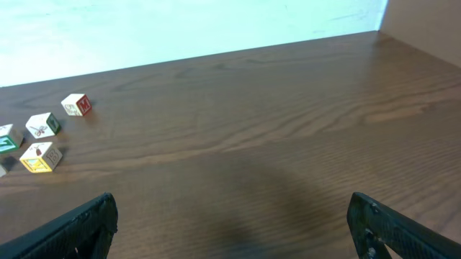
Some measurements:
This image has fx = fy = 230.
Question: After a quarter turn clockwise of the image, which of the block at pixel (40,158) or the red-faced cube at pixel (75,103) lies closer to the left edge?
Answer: the block

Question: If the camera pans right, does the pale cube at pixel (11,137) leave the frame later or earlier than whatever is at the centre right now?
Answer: earlier

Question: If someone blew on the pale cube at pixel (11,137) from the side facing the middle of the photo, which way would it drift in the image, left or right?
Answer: left

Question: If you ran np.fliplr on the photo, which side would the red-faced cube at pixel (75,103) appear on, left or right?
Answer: right

